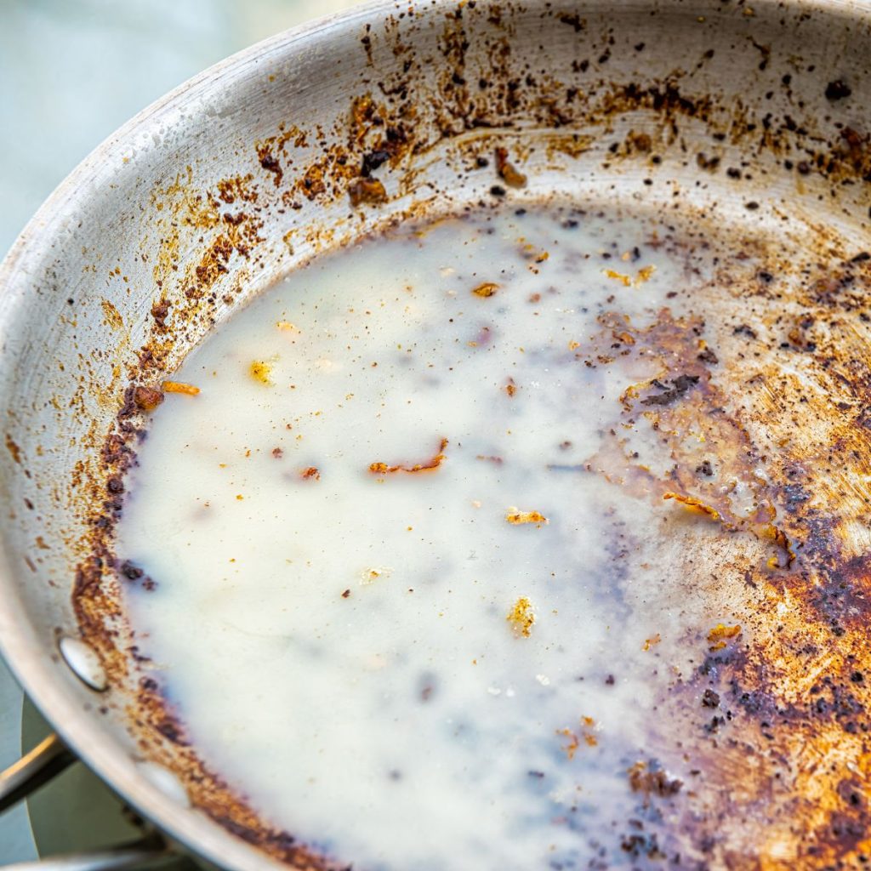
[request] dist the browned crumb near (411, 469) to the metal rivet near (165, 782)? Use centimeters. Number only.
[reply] 12.5
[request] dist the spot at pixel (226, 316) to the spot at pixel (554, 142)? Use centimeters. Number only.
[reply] 13.9
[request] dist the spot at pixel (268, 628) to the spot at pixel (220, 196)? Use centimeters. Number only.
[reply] 14.5
